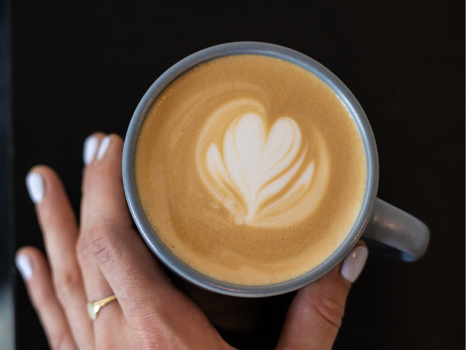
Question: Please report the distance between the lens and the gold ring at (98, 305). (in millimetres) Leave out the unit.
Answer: 235

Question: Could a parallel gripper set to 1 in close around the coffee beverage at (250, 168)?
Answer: no

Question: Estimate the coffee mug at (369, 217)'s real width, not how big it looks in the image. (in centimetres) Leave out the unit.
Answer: 9.0

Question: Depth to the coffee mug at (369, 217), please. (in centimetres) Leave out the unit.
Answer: 19.6

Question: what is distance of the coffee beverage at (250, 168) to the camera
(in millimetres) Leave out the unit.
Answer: 205

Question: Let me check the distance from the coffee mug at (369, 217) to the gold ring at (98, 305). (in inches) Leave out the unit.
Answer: 4.8

